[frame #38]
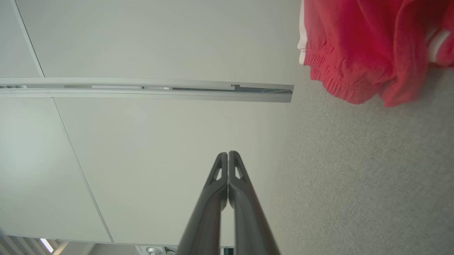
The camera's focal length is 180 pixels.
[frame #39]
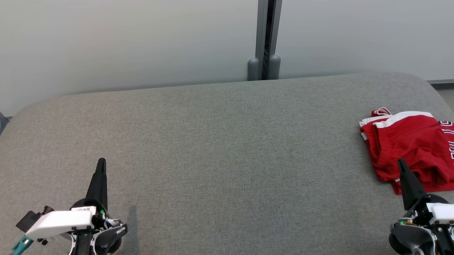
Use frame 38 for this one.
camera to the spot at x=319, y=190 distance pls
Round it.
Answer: 25 cm.
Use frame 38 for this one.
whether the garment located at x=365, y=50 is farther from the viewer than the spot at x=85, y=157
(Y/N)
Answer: N.
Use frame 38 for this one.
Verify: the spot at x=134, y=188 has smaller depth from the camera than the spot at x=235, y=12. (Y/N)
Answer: N.
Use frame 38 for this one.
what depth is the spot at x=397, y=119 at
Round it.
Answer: 14 cm.
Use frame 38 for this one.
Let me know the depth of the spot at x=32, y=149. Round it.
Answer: 84 cm.
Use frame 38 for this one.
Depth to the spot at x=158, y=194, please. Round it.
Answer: 95 cm.
